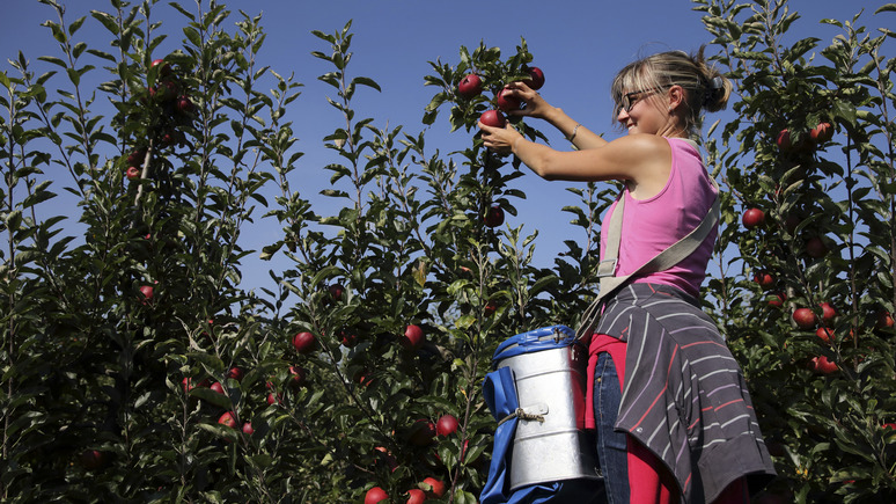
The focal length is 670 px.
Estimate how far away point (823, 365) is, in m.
2.803
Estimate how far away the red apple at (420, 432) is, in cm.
250.6
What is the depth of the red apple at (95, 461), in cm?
274.6
